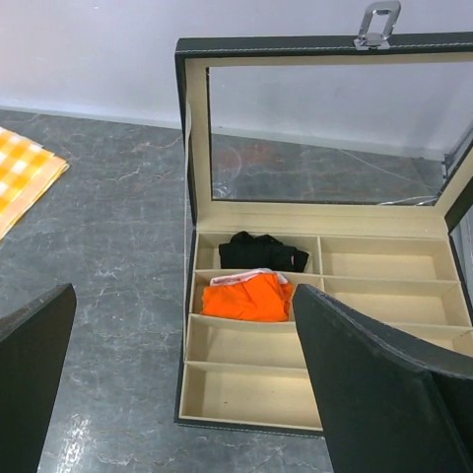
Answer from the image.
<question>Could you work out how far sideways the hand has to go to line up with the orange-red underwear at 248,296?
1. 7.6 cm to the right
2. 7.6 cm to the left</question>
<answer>1. 7.6 cm to the right</answer>
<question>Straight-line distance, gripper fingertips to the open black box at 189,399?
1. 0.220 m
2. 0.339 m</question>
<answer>2. 0.339 m</answer>
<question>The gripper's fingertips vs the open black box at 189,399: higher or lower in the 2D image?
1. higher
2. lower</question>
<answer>1. higher</answer>
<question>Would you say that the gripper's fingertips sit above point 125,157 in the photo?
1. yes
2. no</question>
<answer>2. no</answer>
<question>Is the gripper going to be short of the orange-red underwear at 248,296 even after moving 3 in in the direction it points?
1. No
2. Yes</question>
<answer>2. Yes</answer>
